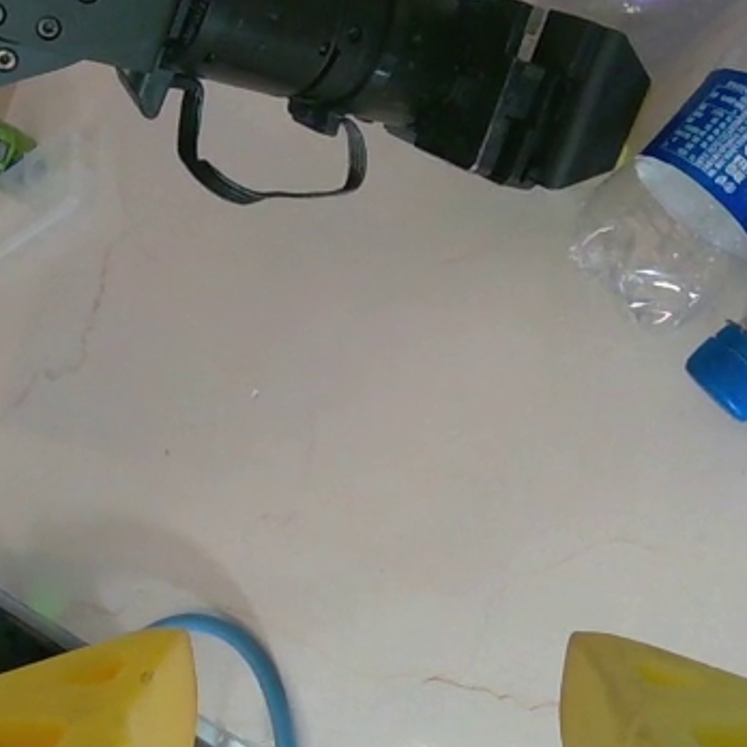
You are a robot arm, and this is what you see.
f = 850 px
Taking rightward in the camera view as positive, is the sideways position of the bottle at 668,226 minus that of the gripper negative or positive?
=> Positive.
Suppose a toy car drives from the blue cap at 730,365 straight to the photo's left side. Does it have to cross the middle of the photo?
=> Yes.
